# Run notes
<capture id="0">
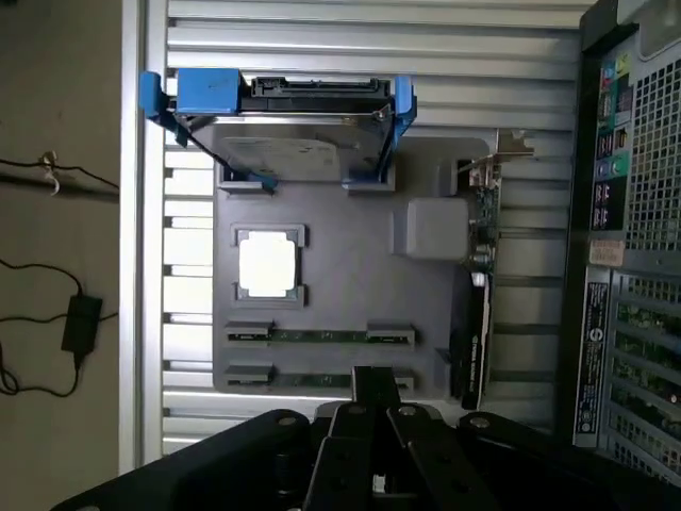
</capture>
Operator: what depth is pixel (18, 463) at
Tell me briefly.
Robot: About 126.8cm.
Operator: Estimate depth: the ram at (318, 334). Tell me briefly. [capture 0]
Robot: 33.4cm or so.
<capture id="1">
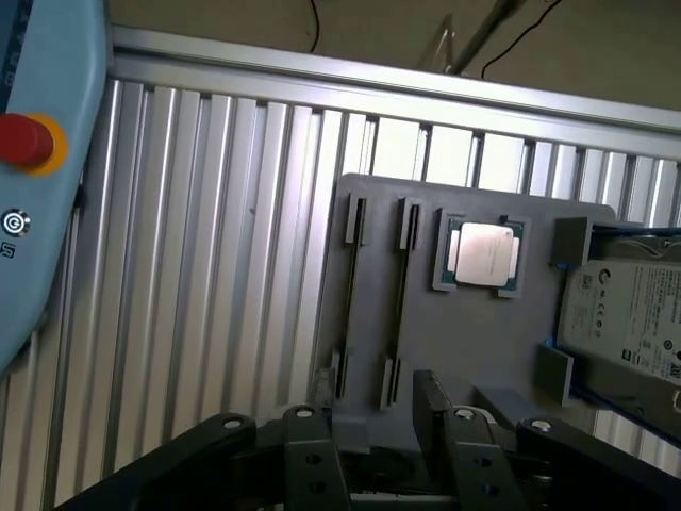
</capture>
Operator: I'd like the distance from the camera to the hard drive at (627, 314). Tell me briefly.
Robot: About 24.0cm.
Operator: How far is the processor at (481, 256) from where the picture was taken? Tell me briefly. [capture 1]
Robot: Its depth is about 29.1cm.
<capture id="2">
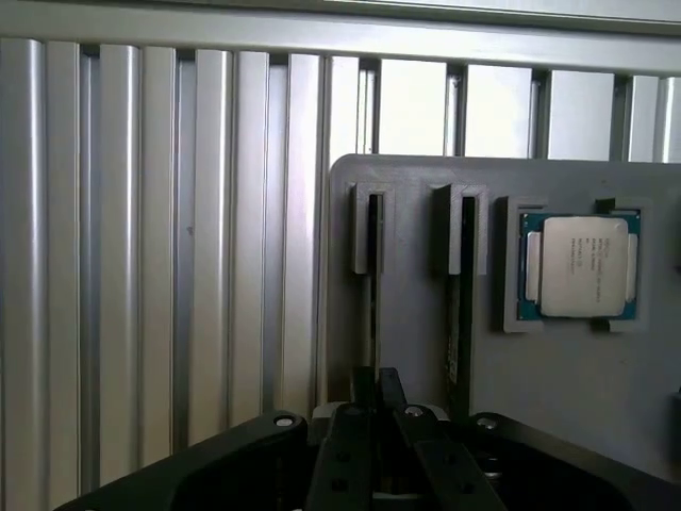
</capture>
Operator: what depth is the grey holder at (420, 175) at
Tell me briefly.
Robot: Looks like 18.1cm.
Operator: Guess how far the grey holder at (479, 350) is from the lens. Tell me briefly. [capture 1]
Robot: It's 30.7cm away.
